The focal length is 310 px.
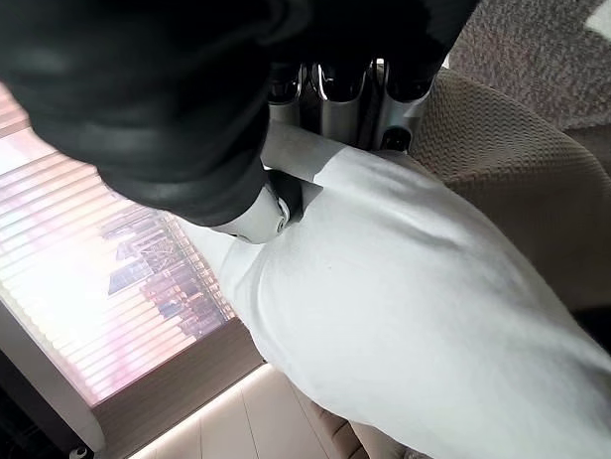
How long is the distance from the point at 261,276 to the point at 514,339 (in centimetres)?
7.5

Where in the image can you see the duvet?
(417, 319)

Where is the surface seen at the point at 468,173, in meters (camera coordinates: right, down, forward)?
(0.058, -0.020, 0.115)

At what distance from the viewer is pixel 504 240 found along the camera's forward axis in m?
0.084

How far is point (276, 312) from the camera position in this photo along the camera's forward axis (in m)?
0.106

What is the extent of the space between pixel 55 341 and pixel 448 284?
1.374 meters

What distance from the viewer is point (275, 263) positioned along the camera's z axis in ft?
0.342

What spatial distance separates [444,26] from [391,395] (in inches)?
3.91

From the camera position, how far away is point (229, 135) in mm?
62

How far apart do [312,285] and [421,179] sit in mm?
42

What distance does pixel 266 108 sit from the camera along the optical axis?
0.071 m

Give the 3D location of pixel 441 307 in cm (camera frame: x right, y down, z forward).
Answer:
(3.6, 2.1, 8.3)

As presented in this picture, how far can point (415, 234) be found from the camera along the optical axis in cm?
8.0

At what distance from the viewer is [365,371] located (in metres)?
0.091

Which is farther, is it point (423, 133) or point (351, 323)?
point (423, 133)

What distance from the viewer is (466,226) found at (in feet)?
0.267

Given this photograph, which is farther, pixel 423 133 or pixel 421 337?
pixel 423 133

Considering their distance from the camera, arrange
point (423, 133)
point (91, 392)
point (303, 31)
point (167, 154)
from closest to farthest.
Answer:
point (167, 154) < point (303, 31) < point (423, 133) < point (91, 392)
